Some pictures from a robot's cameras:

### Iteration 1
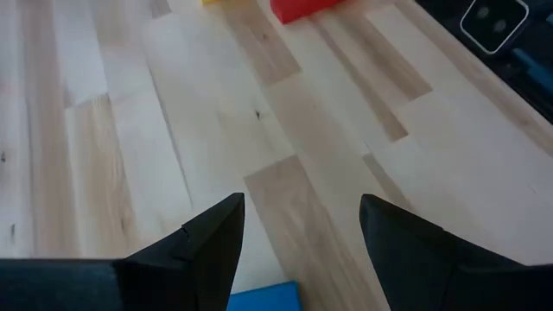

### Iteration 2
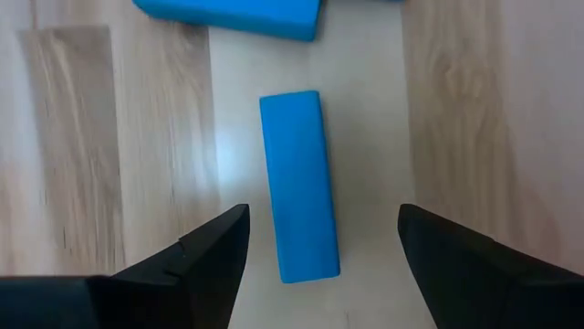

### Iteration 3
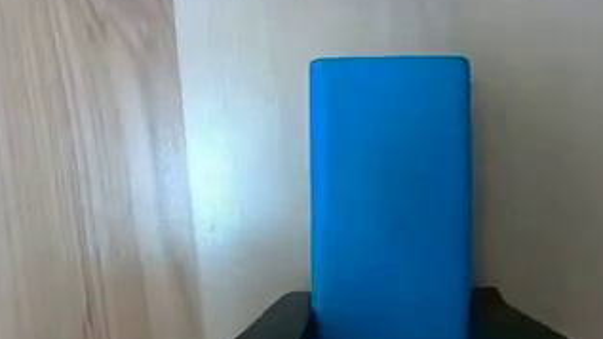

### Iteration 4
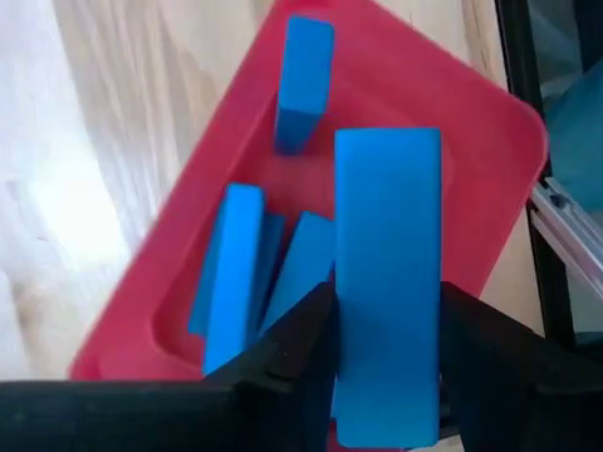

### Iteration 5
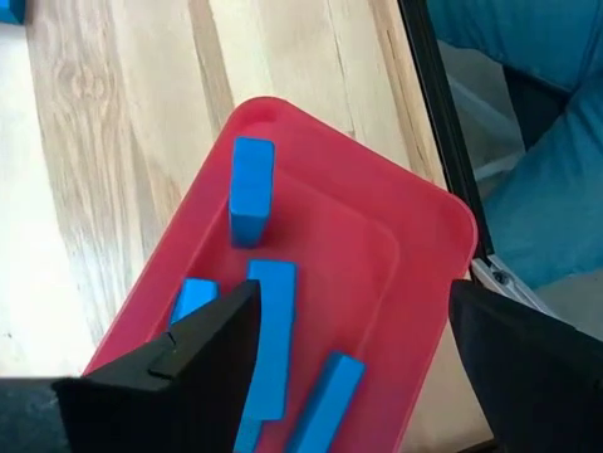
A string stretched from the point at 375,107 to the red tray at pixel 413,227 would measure 3.5 inches.
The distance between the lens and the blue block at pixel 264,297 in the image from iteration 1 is 6.6 inches.
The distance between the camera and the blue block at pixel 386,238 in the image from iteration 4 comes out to 3.6 inches.
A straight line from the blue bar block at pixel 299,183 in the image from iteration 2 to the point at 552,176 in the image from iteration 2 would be 4.6 inches long.
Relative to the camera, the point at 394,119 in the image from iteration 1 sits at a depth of 9.0 inches.
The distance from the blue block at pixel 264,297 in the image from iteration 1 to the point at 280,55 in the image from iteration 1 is 8.3 inches.
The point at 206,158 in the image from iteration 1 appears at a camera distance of 9.0 inches.
